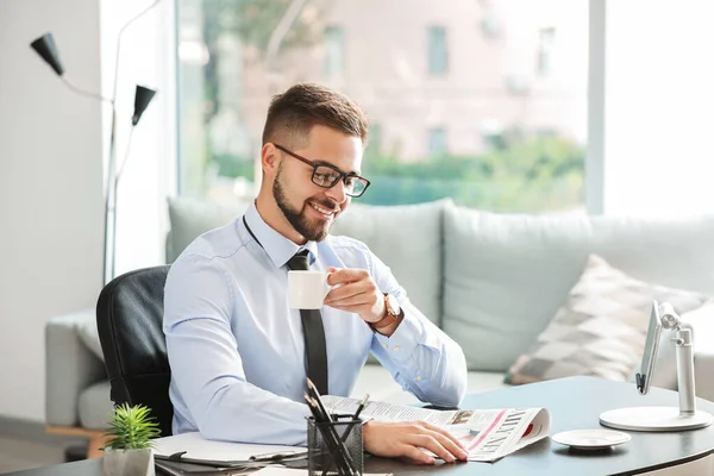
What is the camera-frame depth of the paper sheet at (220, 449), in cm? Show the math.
Opposite edges: (158, 438), (303, 453)
Real size across the line of sight: about 23.0 cm
Size in the image = sqrt((303 - 158)^2 + (453 - 438)^2) = 146 px
Focal length: about 1590 px
Distance = focal length * real size / size in the image = 1590 * 23.0 / 146 = 250.5 cm
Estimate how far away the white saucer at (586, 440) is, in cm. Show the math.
Opposite edges: (551, 439), (630, 439)
Real size across the line of sight: about 12.4 cm
Size in the image = 630 - 551 = 79 px
Distance = focal length * real size / size in the image = 1590 * 12.4 / 79 = 249.6 cm
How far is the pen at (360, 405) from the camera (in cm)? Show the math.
Opposite edges: (368, 394), (354, 419)
Real size across the line of sight: about 4.2 cm
Size in the image = sqrt((368 - 354)^2 + (419 - 394)^2) = 29 px
Distance = focal length * real size / size in the image = 1590 * 4.2 / 29 = 230.3 cm
